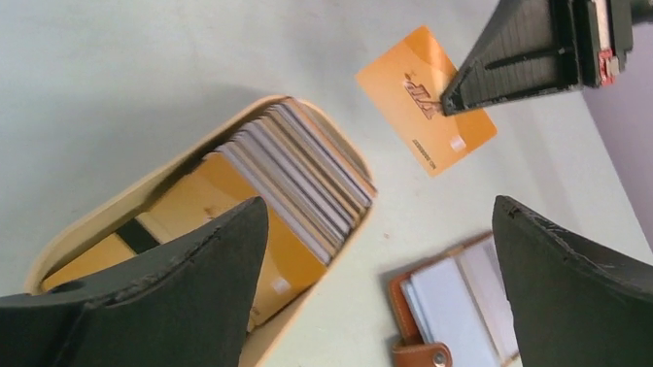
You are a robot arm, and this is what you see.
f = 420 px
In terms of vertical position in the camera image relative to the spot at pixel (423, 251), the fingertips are further up.
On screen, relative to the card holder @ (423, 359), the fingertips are higher.
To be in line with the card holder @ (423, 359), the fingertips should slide 2.7 cm to the right.
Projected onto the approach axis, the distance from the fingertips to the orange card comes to 11.9 cm.
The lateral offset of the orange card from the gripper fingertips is 1.4 cm to the right.
